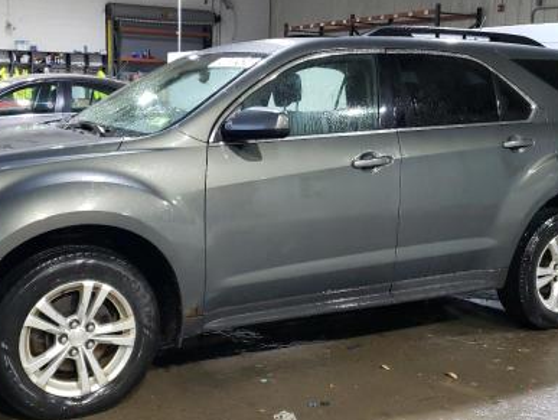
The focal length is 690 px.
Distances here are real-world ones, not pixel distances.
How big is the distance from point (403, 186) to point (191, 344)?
1.46 m

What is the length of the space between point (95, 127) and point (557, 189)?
260 cm

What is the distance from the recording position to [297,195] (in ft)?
10.6

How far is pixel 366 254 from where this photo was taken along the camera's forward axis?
349cm

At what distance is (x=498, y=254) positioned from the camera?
12.9 feet

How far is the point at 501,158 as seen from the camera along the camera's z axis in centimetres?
383

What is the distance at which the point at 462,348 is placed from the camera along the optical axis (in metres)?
3.99

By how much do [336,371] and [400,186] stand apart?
1.00 m

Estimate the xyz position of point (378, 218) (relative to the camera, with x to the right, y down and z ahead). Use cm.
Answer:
(49, 4, 348)

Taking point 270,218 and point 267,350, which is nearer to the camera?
point 270,218

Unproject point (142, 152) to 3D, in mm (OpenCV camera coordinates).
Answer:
(-593, -250, 2932)

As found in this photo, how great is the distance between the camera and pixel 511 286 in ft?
13.7

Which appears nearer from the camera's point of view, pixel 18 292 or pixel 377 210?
pixel 18 292

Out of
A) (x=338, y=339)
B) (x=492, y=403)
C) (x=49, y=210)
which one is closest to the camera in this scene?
(x=49, y=210)

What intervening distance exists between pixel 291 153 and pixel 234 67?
580mm

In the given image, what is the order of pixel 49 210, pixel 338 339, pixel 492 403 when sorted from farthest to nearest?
1. pixel 338 339
2. pixel 492 403
3. pixel 49 210

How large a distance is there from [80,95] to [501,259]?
5.36 m

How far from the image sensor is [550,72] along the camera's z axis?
13.6ft

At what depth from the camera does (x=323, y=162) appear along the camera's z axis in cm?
331

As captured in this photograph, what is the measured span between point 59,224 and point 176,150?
599 mm

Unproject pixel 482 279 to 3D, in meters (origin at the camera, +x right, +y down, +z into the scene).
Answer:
(1.12, 0.38, 3.92)

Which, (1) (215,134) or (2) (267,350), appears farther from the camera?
(2) (267,350)

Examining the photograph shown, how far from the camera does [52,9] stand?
19073 mm
